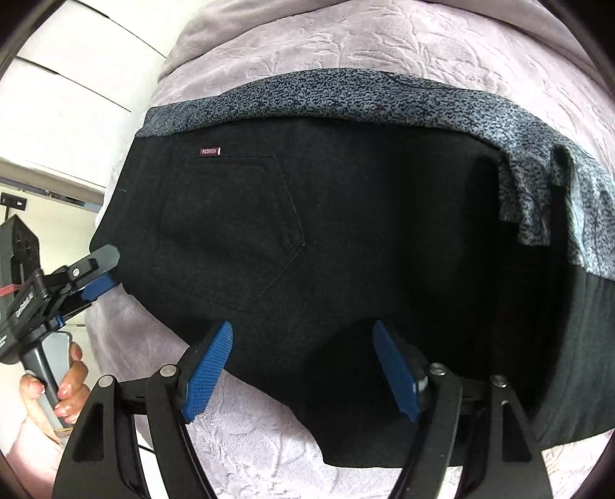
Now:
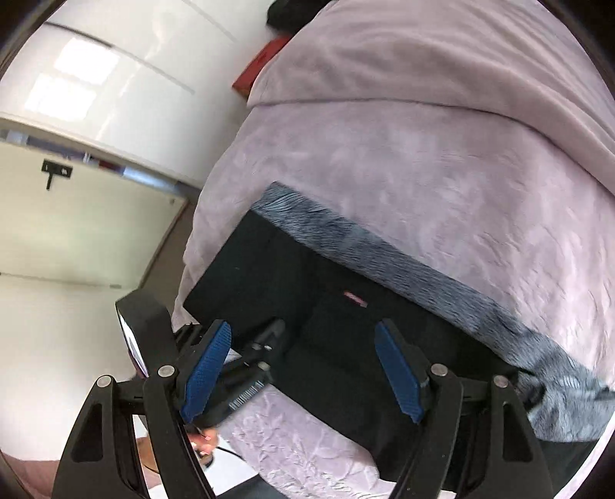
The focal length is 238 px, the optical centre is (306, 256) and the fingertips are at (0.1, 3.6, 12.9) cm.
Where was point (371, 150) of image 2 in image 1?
[240, 55]
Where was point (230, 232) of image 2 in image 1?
[122, 167]
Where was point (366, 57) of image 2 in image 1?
[241, 4]
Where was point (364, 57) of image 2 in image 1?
[239, 5]
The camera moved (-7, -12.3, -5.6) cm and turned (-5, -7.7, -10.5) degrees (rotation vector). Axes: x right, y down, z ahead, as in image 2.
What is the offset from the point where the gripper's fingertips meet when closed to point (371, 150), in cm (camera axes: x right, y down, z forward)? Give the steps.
Match in image 1: (240, 55)
Lens distortion: too large to triangulate
Depth: about 21.1 cm
Right of the camera: about 6.4 cm
Down from the camera: about -10.5 cm
From the fingertips = (right, down, depth) - fingertips = (6.4, -10.5, 21.1) - (0.1, 3.6, 12.9) = (6.3, -14.1, 8.2) cm
Between the fingers? no
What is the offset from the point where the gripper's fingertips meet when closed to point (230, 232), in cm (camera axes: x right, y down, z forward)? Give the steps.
Match in image 1: (122, 167)
Lens distortion: too large to triangulate
Depth: about 28.5 cm
Right of the camera: about -9.4 cm
Down from the camera: about -3.0 cm
From the fingertips = (right, down, depth) - fingertips = (-9.4, -3.0, 28.5) - (0.1, 3.6, 12.9) = (-9.5, -6.6, 15.6) cm
Between the fingers? no
